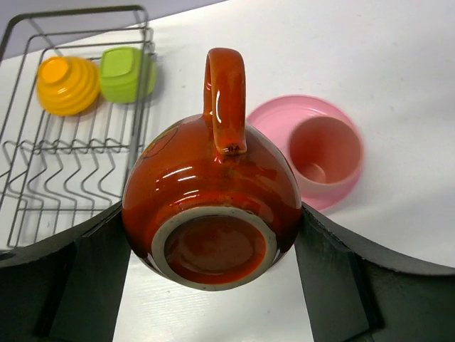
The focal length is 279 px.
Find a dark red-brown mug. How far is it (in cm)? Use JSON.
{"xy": [213, 185], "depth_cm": 9.7}
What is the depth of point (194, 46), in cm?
55.3
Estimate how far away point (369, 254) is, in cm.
7.8
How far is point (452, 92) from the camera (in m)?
0.460
